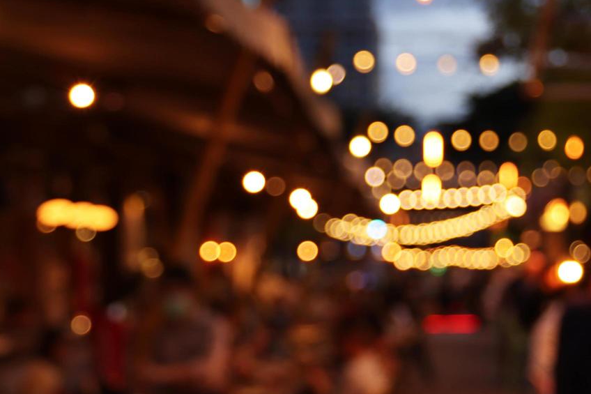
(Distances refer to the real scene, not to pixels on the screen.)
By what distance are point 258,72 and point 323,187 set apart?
915 cm

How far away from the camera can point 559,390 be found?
5.94 metres

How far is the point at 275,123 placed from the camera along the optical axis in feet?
32.5

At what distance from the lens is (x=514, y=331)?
51.8 feet

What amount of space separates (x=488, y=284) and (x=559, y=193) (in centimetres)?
2494

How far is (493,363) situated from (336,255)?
1644 inches

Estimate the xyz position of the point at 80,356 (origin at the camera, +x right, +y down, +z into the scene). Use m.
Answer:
(-1.66, 1.23, 10.90)

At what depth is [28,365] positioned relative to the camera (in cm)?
809

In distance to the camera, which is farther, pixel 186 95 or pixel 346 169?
pixel 346 169

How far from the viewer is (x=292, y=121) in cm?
964

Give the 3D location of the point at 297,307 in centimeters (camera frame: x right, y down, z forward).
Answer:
(3, 181, 2292)

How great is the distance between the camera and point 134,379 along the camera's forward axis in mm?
7381

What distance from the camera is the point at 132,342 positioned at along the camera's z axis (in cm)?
922

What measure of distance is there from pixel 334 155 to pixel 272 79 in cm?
437

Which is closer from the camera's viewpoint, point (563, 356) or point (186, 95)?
point (563, 356)

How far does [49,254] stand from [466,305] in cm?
3146

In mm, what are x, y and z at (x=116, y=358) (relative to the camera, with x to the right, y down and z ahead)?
(-1386, 1251, 10951)

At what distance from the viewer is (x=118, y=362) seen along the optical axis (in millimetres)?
10737

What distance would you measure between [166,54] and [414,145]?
5329 cm

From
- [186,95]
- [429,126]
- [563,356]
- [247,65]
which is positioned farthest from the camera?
[429,126]

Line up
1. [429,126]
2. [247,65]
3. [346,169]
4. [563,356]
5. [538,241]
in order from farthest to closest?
[429,126]
[538,241]
[346,169]
[247,65]
[563,356]

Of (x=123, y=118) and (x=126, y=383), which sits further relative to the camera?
(x=123, y=118)

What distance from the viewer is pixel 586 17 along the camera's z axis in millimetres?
9247
